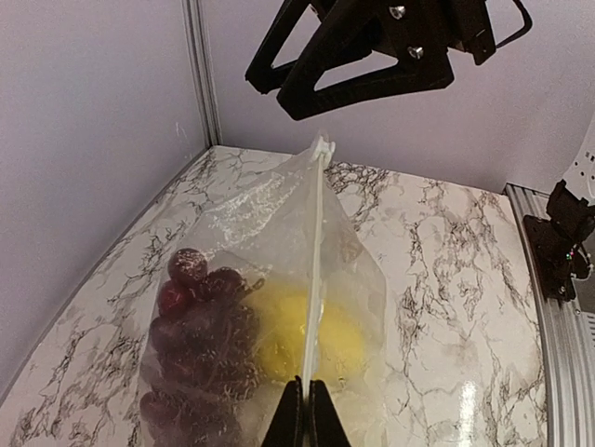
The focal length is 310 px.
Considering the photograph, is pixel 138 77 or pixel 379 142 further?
pixel 379 142

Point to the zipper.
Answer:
(316,270)

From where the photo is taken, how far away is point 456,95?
0.527 metres

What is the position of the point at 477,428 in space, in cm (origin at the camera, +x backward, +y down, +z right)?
(-26.9, 22.5, 19.7)

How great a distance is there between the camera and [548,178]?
55.4 cm

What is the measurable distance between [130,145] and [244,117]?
0.292 metres

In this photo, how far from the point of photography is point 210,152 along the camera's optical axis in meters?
0.722

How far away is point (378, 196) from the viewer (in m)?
0.579

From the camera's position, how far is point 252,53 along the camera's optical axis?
0.599 m

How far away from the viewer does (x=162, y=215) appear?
21.68 inches

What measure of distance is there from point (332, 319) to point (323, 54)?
10.4 centimetres

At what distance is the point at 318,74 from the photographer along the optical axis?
0.392 feet

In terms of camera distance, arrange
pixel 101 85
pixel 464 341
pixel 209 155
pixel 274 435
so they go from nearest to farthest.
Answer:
pixel 274 435 < pixel 464 341 < pixel 101 85 < pixel 209 155

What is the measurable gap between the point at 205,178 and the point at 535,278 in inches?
25.81

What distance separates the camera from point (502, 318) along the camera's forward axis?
37.4 centimetres

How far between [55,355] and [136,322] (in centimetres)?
14.6

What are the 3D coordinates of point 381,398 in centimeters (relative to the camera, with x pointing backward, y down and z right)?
(-31.0, 18.7, 8.8)

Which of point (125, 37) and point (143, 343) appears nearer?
point (143, 343)
